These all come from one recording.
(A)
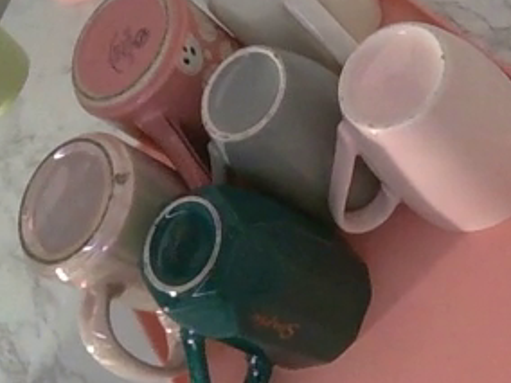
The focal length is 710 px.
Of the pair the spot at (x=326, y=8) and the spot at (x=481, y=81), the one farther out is the spot at (x=326, y=8).
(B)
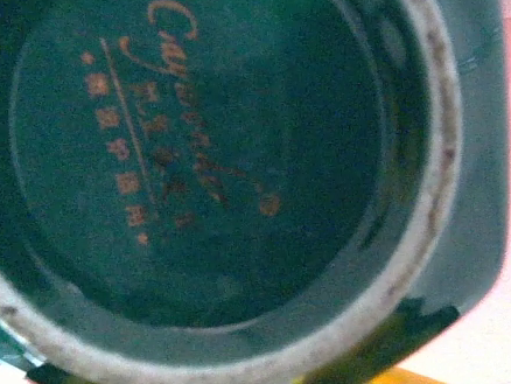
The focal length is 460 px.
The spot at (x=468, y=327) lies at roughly 147 millimetres from the camera.
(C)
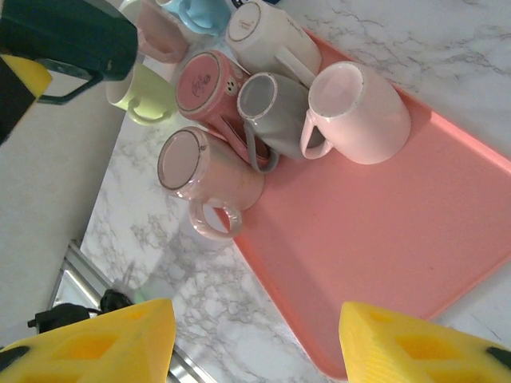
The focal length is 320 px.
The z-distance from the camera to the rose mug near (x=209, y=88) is 354 millimetres.
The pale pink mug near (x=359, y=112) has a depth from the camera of 263 millimetres.
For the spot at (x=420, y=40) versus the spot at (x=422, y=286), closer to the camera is the spot at (x=422, y=286).
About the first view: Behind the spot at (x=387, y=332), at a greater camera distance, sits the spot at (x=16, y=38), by 333 millimetres.
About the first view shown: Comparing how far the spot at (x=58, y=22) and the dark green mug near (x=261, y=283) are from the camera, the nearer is the dark green mug near (x=261, y=283).
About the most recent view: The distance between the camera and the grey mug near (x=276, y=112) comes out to 315 millimetres.
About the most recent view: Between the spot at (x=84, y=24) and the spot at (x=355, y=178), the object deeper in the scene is the spot at (x=355, y=178).
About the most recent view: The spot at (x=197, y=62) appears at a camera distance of 372 millimetres.
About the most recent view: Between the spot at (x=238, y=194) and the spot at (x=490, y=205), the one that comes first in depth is the spot at (x=490, y=205).
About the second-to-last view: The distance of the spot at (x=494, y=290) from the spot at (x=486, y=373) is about 28 millimetres.
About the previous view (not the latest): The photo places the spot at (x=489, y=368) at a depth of 147 millimetres.
